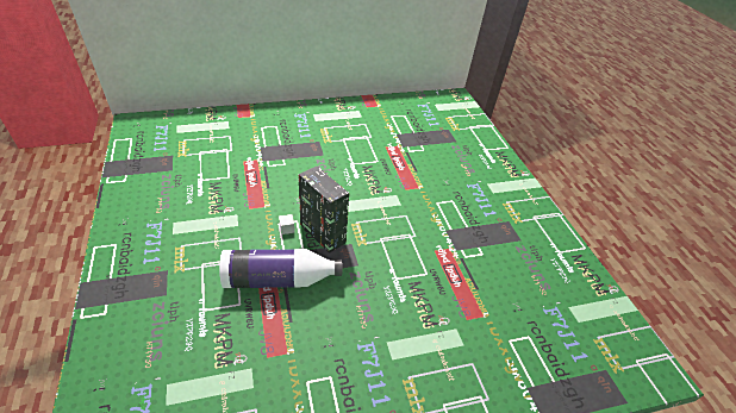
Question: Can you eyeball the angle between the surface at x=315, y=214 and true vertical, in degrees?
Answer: 0

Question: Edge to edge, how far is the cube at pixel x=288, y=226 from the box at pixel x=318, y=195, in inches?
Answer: 0.6

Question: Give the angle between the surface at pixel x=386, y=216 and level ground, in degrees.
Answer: 0

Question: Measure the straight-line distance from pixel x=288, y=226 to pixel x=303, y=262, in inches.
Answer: 5.5

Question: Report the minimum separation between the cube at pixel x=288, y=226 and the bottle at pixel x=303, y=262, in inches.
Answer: 3.1

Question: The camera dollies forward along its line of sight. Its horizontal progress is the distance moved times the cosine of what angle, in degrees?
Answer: 43

